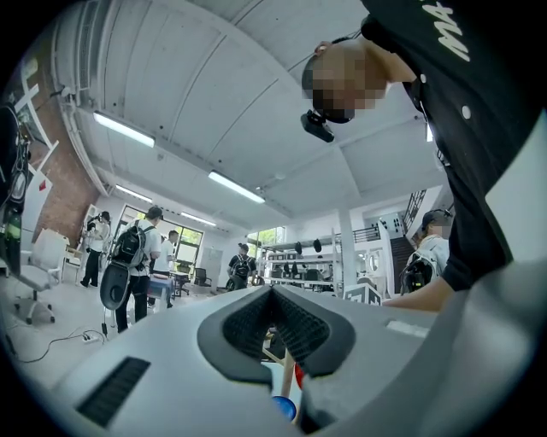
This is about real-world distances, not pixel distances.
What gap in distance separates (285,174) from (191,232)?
5.19m

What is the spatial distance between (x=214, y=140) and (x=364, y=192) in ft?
10.62

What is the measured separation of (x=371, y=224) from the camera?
723.7cm

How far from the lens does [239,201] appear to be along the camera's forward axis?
11.668ft

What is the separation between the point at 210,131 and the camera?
64.96 inches

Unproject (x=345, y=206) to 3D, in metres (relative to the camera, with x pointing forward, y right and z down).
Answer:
(2.852, 1.735, -0.307)

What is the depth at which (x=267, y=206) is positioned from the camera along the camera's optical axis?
10.635ft

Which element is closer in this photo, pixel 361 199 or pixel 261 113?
pixel 261 113

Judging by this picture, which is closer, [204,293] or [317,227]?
[204,293]

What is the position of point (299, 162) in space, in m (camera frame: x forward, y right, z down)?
(2.113, 0.458, -0.996)

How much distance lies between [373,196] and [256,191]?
2720 millimetres

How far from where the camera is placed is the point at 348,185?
8.316 ft

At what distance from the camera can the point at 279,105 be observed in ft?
4.24

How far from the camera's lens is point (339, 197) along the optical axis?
9.748 ft

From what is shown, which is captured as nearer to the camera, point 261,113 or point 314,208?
point 261,113

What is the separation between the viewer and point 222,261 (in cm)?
555.5

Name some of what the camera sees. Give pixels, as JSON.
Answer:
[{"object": "blue cup", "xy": [284, 406]}, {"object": "wooden stick", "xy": [287, 369]}, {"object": "white chair", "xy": [38, 260]}]

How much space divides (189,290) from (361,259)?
886.4 cm
